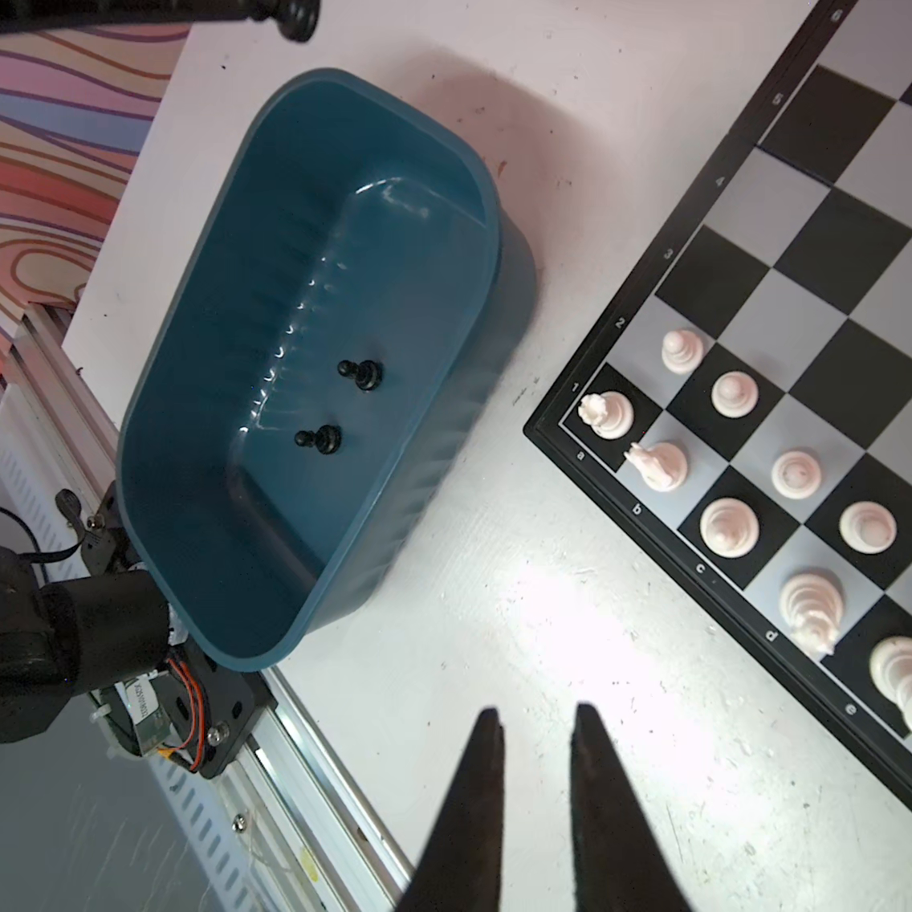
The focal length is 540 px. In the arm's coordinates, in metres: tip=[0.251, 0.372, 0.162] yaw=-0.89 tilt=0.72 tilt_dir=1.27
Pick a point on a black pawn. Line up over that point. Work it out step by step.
Black pawn: pixel (368, 372)
Going straight down, the gripper lands at: (679, 592)
Offset right in the picture: about -0.159 m
Offset up in the picture: about 0.101 m
Picture right, in the arm's axes = (cos(yaw), sin(yaw)) = (cos(-0.89), sin(-0.89)) = (0.629, -0.777)
Picture up, in the arm's axes = (-sin(yaw), cos(yaw)) = (0.777, 0.629)
Move = offset right * picture right + offset up * picture up = -0.159 * (0.629, -0.777) + 0.101 * (0.777, 0.629) = (-0.022, 0.187) m
Goal = tip + move = (0.251, 0.372) + (-0.022, 0.187) = (0.229, 0.559) m
Distance to move = sqrt((-0.022)^2 + 0.187^2) = 0.188 m
Lined up already (within 0.02 m)? 0.188 >= 0.02, so no
